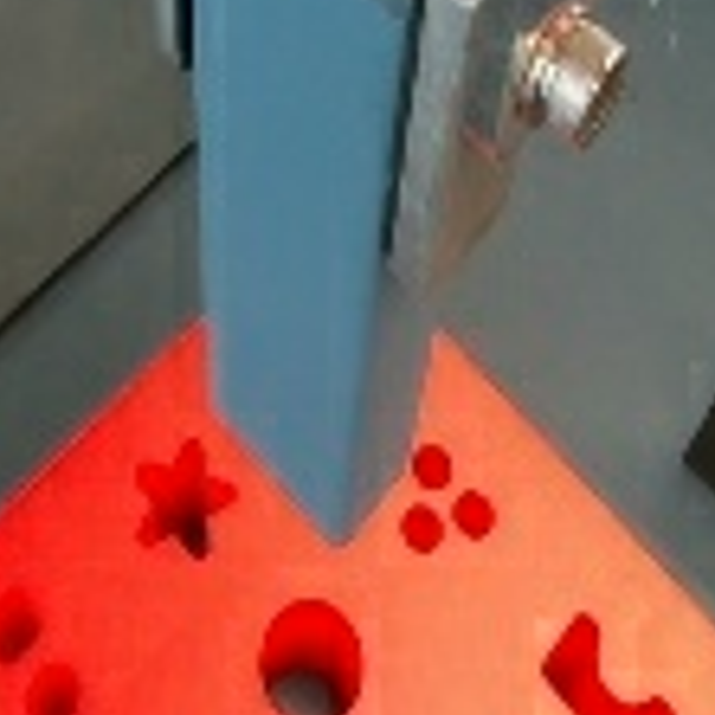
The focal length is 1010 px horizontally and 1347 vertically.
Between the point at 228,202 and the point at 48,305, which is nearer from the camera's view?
the point at 228,202

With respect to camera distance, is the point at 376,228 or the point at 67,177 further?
the point at 67,177

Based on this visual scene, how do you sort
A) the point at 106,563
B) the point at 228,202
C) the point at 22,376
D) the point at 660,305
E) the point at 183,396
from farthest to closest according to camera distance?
the point at 660,305 > the point at 22,376 > the point at 183,396 > the point at 106,563 > the point at 228,202

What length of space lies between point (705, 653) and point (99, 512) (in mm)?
214

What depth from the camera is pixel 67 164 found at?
17.68 inches

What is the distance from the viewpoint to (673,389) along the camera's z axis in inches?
18.37

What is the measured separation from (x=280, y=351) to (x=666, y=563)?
11.92 inches

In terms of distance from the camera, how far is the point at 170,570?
0.351 metres

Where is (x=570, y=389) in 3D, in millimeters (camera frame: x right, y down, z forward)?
(93, 10, 460)

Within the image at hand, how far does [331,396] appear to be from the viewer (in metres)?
0.163

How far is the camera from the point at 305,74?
13.0 centimetres

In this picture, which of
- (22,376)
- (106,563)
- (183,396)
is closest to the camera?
(106,563)

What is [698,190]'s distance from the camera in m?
0.520

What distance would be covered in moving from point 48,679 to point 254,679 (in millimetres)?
69

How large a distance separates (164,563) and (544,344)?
0.661 ft

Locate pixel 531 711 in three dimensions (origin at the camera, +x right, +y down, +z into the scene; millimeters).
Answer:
(57, 88, 345)

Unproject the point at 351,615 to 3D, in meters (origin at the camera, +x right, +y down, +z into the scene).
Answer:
(-0.003, 0.066, 0.352)

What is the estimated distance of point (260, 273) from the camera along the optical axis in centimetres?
16.1

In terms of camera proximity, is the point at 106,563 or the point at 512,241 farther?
the point at 512,241

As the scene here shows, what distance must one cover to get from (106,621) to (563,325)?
0.238 metres

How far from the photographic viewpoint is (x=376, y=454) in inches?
7.03

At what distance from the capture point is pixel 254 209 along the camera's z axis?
154mm

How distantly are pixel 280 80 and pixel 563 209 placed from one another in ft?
1.271
